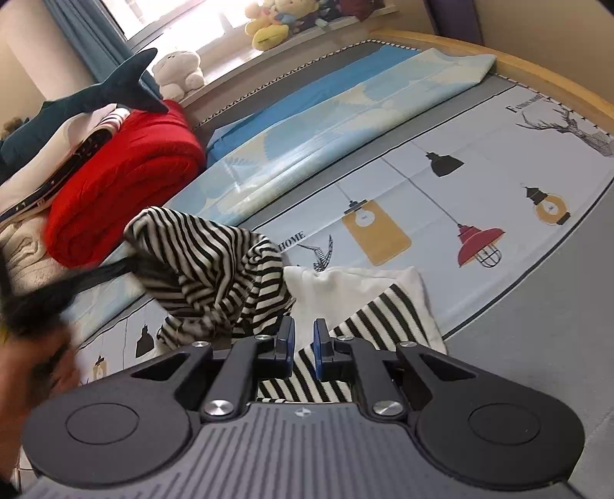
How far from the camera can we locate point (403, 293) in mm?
289

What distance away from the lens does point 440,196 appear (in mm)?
372

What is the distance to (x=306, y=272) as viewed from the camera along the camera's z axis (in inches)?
14.14

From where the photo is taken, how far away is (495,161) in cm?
35.9

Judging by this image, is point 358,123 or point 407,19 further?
point 407,19

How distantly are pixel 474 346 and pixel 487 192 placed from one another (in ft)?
0.725

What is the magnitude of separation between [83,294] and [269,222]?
67.0 centimetres

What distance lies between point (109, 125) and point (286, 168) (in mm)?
557

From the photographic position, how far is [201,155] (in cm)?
70.5

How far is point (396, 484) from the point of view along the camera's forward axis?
3.5cm

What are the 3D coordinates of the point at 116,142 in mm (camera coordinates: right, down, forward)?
(-503, -306, 610)

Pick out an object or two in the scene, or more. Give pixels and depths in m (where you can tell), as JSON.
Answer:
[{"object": "striped garment", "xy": [215, 261]}, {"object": "bed", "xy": [499, 127], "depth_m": 0.393}]

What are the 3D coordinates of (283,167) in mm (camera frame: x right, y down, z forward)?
(-39, -178, 560)

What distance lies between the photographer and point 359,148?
51.5 centimetres

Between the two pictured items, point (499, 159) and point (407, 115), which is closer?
point (499, 159)

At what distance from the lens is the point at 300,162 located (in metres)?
0.538

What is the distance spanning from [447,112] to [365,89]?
261 millimetres
